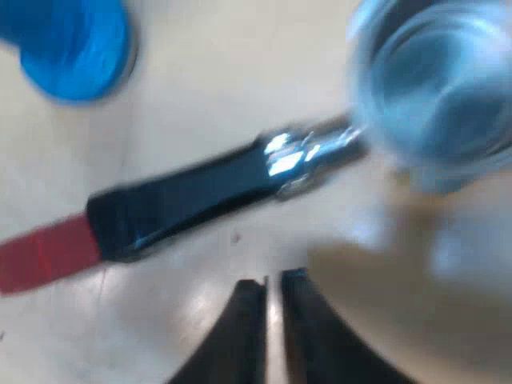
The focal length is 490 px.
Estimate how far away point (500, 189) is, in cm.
17.0
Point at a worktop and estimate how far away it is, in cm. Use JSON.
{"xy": [240, 104], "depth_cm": 19.3}
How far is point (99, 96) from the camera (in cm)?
19.8
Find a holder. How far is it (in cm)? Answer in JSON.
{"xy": [184, 200], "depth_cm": 17.4}
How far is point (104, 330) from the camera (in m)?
0.208
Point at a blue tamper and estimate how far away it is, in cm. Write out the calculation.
Position in the image: (72, 48)
Endpoints: (19, 52), (137, 52)
Span in pixels = 137 - 19 = 118 px
Physical span: about 4.5 cm
Distance = focal length * physical span / span in pixels = 490 * 4.5 / 118 = 18.7 cm
